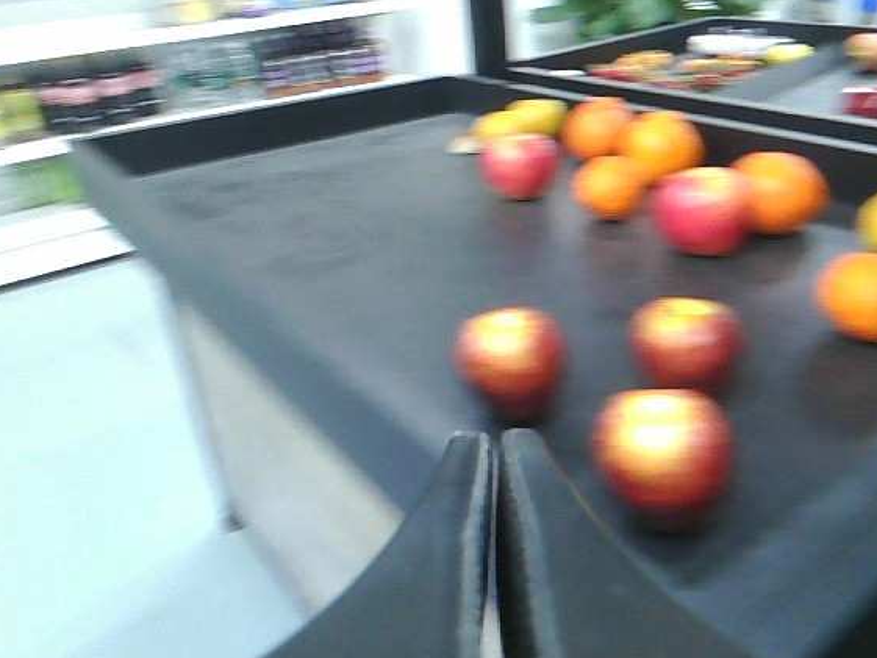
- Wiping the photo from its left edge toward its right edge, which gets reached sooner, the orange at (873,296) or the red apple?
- the red apple
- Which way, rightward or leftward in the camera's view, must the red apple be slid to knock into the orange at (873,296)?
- rightward
